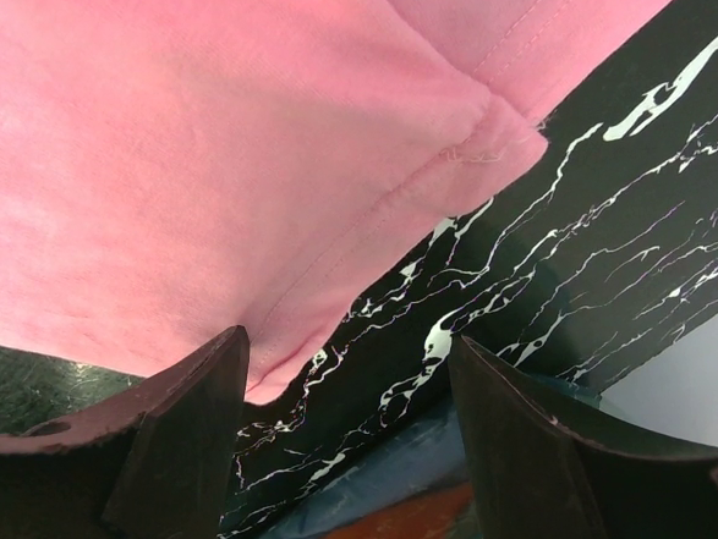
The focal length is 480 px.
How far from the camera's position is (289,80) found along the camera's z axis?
0.357 ft

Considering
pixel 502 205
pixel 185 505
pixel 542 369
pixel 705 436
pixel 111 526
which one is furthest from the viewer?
pixel 705 436

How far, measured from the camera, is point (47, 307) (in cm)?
13.0

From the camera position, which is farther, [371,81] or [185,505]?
[371,81]

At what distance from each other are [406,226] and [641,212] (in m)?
0.114

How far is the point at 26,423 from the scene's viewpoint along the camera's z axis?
162 mm

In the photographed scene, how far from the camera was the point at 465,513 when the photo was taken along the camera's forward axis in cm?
20.3

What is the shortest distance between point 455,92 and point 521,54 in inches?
0.99

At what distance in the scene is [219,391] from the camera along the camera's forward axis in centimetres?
11.6

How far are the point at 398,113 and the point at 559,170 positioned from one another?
2.91 inches

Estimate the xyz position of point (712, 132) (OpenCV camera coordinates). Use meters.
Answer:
(0.129, -0.050, 0.176)

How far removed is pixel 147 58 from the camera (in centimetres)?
9.9

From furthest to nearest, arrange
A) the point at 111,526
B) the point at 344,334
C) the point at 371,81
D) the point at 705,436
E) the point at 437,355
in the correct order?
the point at 705,436
the point at 437,355
the point at 344,334
the point at 371,81
the point at 111,526

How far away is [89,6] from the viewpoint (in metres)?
0.090

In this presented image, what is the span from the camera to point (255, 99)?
0.362 feet

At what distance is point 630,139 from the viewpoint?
0.165 metres

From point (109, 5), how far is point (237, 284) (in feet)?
0.254

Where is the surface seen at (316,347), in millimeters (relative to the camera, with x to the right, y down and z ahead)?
(-16, 28, 173)

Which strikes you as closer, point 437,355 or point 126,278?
point 126,278

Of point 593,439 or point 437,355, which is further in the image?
point 437,355

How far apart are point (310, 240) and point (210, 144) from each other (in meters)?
0.039

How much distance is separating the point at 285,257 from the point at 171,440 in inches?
2.66

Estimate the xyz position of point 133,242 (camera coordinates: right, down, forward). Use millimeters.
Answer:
(-60, -7, 126)
